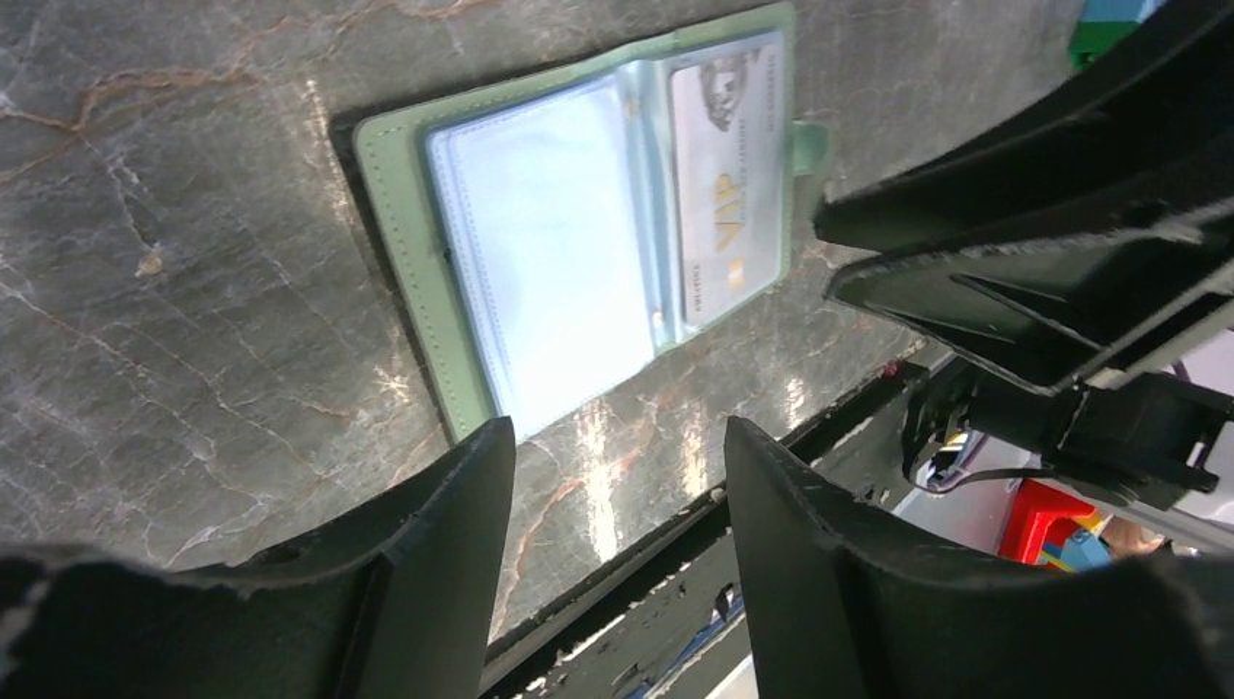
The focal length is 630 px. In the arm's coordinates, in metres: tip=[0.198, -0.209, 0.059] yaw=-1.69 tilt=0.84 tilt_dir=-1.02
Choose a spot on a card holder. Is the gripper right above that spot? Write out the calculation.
Card holder: at (579, 188)
Where the gripper would land: (519, 372)
Error right in the picture ≈ 0.021 m
Error up in the picture ≈ 0.050 m
Picture right, in the arm's axes = (cos(yaw), sin(yaw)) = (cos(-1.69), sin(-1.69)) = (-0.119, -0.993)
Picture up, in the arm's axes = (-sin(yaw), cos(yaw)) = (0.993, -0.119)
Move = error right · picture right + error up · picture up = 0.021 · (-0.119, -0.993) + 0.050 · (0.993, -0.119) = (0.047, -0.027) m
Goal = tip + move = (0.198, -0.209) + (0.047, -0.027) = (0.245, -0.236) m
Distance to move = √(0.047² + (-0.027)²) = 0.054 m
Lined up (within 0.02 m)? 0.054 ≥ 0.02, so no
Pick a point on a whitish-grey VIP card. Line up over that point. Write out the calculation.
Whitish-grey VIP card: at (731, 88)
Where the gripper would land: (519, 372)
Error right in the picture ≈ 0.084 m
Error up in the picture ≈ 0.075 m
Picture right, in the arm's axes = (cos(yaw), sin(yaw)) = (cos(-1.69), sin(-1.69)) = (-0.119, -0.993)
Picture up, in the arm's axes = (-sin(yaw), cos(yaw)) = (0.993, -0.119)
Move = error right · picture right + error up · picture up = 0.084 · (-0.119, -0.993) + 0.075 · (0.993, -0.119) = (0.064, -0.092) m
Goal = tip + move = (0.198, -0.209) + (0.064, -0.092) = (0.262, -0.301) m
Distance to move = √(0.064² + (-0.092)²) = 0.112 m
Already lined up (within 0.02 m)? 0.112 ≥ 0.02, so no
